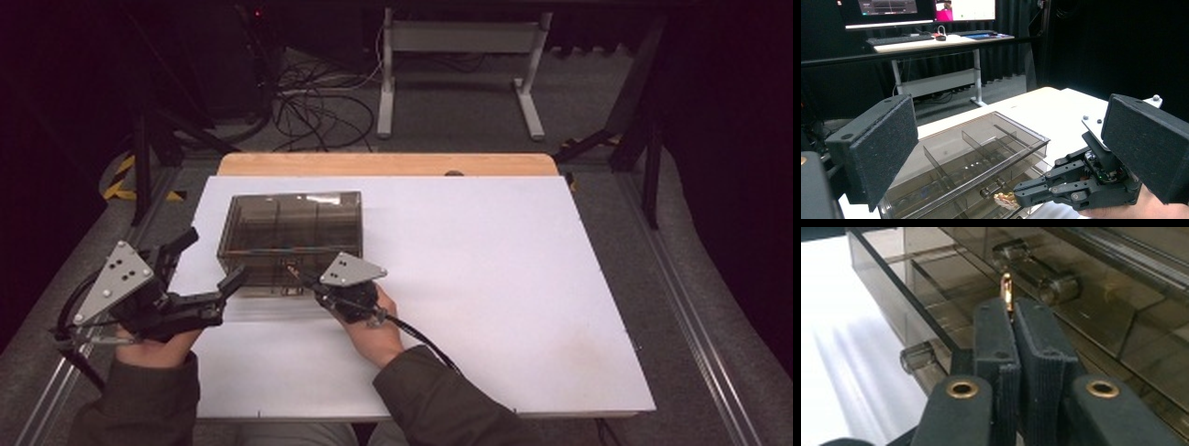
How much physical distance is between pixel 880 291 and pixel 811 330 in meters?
0.081

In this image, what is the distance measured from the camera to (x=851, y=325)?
231 millimetres

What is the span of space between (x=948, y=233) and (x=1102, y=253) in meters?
0.089

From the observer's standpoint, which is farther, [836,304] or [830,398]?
[836,304]

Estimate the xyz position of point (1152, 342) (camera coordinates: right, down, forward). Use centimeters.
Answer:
(4.2, 0.1, 10.4)

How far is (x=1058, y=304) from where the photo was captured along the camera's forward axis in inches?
4.74

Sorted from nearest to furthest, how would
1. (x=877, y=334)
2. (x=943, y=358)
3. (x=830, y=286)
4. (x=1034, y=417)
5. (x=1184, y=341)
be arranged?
(x=1034, y=417) → (x=1184, y=341) → (x=943, y=358) → (x=877, y=334) → (x=830, y=286)

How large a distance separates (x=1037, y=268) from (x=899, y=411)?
0.106 m

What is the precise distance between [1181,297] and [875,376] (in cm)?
15.8

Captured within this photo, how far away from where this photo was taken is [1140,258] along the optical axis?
102 mm

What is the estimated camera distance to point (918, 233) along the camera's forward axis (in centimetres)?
20.1

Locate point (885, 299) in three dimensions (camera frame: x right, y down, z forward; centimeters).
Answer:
(-5.0, -1.7, 16.7)

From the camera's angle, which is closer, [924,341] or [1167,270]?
[1167,270]

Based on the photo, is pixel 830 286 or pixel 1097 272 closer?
pixel 1097 272

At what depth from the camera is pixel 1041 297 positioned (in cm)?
11.9

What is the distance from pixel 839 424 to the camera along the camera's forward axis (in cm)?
17.6

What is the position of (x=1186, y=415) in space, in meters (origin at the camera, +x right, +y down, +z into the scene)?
(0.048, 0.020, 0.098)

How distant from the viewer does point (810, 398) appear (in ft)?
0.605

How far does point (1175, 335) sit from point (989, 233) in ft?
0.261

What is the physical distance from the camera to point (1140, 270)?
0.326 ft

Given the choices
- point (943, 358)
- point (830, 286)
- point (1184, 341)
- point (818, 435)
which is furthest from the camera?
point (830, 286)

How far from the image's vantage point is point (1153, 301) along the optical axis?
100 millimetres
